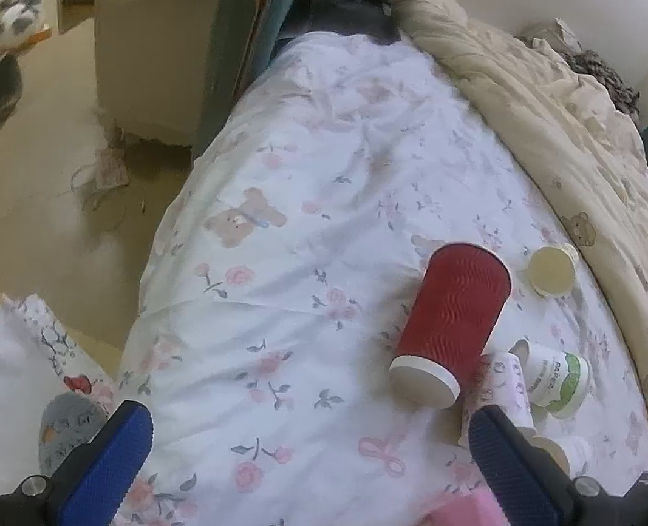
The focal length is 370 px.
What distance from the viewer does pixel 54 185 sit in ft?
2.56

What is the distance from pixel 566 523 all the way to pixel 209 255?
27.4 cm

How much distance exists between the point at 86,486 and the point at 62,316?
765 millimetres

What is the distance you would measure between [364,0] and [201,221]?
90.6 cm

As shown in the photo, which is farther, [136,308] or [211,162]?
[136,308]

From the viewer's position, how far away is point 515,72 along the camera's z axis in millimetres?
679

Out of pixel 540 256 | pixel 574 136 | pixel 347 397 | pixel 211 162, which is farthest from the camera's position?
pixel 574 136

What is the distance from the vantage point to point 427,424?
286mm

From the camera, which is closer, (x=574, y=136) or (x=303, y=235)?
(x=303, y=235)

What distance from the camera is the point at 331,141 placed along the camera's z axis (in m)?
0.41

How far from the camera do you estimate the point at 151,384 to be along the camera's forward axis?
0.697ft

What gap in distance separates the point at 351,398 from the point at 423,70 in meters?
0.65

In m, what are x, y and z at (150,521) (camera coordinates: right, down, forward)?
(-0.095, 0.140, 0.153)

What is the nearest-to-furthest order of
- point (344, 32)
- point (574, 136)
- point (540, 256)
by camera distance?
point (540, 256)
point (344, 32)
point (574, 136)

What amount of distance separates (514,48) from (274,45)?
3.234ft

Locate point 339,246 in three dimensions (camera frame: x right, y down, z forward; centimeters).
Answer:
(1.4, -1.6, 33.9)

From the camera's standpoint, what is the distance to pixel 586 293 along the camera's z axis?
0.47 metres

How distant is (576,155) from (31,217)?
3.925 ft

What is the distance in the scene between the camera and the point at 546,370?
0.996 ft

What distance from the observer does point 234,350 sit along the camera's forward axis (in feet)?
0.79

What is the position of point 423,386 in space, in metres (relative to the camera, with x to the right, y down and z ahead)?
(0.076, 0.092, 0.265)

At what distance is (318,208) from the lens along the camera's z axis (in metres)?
0.34

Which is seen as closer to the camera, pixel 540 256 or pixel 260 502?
pixel 260 502
